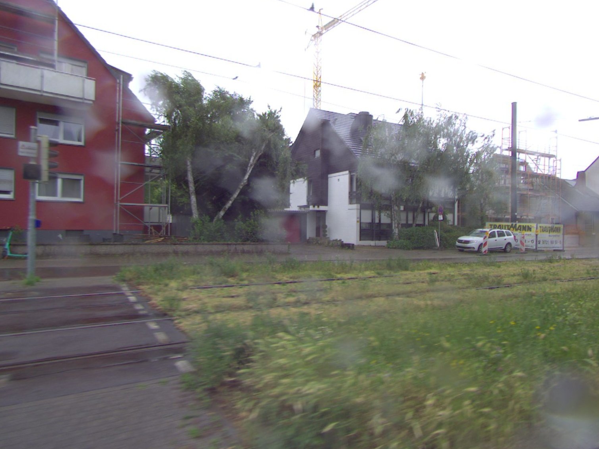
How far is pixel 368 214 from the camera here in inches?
1239

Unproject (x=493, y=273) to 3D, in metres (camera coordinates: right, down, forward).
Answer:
(5.71, 1.37, 11.61)

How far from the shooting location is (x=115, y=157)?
20.2 meters

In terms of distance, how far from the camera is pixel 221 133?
21.5 m

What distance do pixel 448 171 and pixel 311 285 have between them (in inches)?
881

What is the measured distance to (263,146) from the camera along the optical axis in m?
21.6

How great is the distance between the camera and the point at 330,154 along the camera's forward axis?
111ft

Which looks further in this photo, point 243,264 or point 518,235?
point 518,235

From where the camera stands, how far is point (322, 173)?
1343 inches

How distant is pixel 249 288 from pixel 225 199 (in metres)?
14.3

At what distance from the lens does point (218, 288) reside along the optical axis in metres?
8.88

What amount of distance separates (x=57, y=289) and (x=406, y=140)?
20745 mm

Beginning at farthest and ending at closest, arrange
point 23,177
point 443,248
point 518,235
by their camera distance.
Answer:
1. point 518,235
2. point 443,248
3. point 23,177

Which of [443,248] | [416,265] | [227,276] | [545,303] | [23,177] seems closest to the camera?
[545,303]

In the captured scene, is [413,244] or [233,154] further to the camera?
[413,244]

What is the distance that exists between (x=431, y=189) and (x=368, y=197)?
4.80 metres

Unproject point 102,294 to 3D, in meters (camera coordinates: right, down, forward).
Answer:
(-10.06, 3.44, 19.90)

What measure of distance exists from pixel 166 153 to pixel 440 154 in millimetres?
16799

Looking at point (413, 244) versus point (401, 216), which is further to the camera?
point (401, 216)

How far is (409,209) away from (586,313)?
1134 inches

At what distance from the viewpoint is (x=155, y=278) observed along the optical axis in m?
9.64

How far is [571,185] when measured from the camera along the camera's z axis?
49.6 meters

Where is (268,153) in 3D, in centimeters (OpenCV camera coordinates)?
(-170, -374, 2159)
